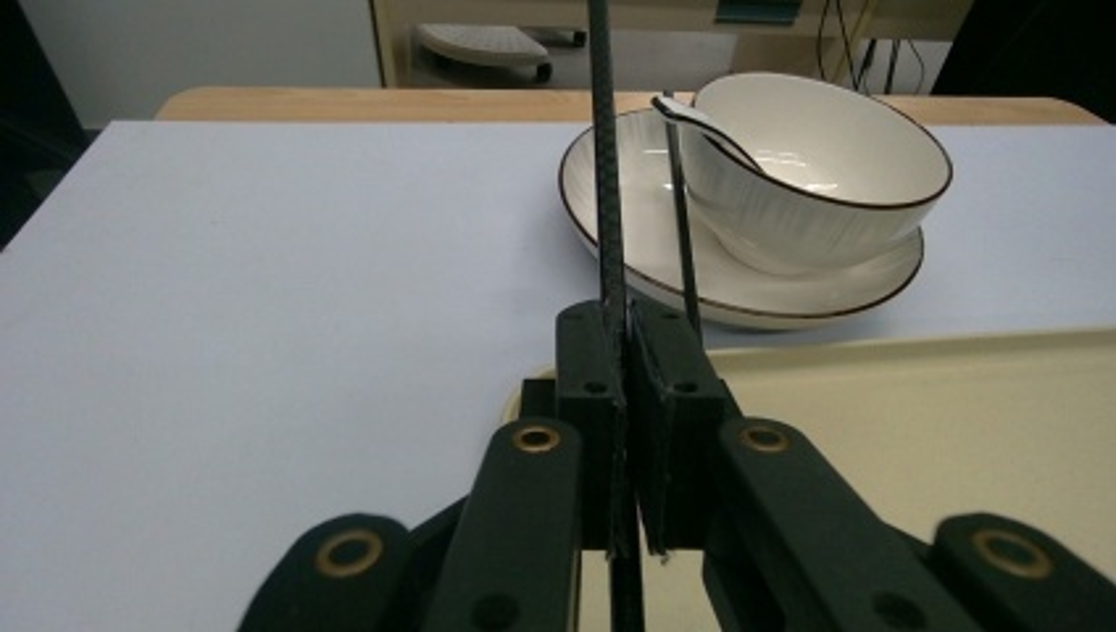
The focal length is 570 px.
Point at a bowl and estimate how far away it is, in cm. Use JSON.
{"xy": [814, 217], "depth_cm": 22.2}
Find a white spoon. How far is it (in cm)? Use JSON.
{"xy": [675, 111], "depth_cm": 21.4}
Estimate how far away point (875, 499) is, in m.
0.205
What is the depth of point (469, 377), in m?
0.232
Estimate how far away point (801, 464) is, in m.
0.064
